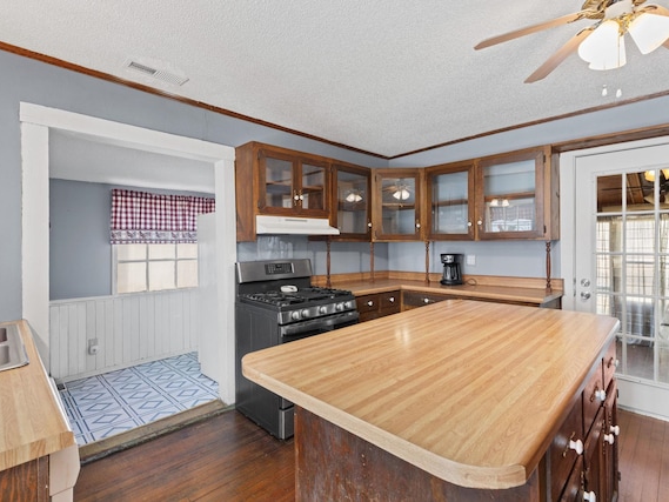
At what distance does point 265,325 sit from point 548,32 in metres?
2.39

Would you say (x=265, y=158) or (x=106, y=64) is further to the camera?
(x=265, y=158)

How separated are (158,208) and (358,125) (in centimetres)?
278

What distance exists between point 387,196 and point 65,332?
3.58 metres

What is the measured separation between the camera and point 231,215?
2.87 metres

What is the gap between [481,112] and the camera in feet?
9.48

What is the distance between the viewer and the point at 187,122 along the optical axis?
2.62 m

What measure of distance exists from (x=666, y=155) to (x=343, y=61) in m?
2.44

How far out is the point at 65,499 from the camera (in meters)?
0.86

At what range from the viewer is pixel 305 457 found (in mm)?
1083

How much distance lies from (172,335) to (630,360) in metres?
4.54

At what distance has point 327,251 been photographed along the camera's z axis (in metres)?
3.67

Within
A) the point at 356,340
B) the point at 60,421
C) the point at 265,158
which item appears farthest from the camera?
the point at 265,158

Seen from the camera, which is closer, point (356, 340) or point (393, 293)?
point (356, 340)

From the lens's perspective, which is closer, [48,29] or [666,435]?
[48,29]

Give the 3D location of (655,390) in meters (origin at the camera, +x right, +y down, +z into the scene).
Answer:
(2.39, 1.04, 2.65)

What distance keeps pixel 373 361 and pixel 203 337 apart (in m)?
2.92

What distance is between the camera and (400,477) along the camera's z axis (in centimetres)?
84

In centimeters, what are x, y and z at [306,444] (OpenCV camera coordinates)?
(-9, 59, 108)

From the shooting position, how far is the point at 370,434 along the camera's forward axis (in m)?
0.74

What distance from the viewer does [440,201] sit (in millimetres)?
3626

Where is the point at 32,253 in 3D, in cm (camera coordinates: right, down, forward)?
(-172, 1, 199)

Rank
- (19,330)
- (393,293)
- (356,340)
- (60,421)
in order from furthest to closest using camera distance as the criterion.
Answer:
(393,293) → (19,330) → (356,340) → (60,421)
